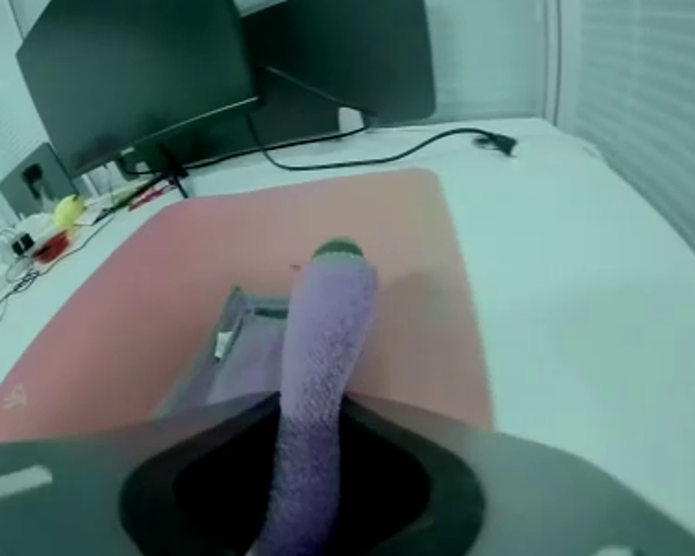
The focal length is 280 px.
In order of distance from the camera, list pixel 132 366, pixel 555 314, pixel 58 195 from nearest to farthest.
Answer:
pixel 555 314 → pixel 132 366 → pixel 58 195

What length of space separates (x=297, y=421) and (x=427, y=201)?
255mm

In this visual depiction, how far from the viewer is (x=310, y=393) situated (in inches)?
3.70

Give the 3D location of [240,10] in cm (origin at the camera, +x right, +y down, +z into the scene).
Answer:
(-19.8, -52.7, 39.0)

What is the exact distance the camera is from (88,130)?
0.409 metres

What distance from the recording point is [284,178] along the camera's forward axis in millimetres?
421

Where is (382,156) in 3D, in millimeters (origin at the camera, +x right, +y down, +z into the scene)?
(56, -185, 408)

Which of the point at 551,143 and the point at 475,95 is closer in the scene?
the point at 551,143

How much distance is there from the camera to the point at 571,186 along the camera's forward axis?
26.5 centimetres

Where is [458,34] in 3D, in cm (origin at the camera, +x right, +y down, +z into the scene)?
(20.9, -42.3, 38.5)

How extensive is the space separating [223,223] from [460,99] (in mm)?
486

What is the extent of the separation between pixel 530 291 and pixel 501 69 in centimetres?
47.6

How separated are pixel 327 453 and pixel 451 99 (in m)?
0.592

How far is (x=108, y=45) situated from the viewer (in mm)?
285

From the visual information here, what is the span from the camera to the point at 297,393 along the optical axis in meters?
0.094

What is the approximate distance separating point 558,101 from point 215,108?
2.011 feet

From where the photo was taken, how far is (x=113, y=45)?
28.5 cm

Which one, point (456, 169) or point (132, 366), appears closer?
point (132, 366)

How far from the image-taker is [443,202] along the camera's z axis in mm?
279

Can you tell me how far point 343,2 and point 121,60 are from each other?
38.9 cm

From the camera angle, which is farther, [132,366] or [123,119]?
[123,119]

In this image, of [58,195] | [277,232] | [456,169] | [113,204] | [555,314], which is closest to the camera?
[555,314]

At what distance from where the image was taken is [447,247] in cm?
22.8
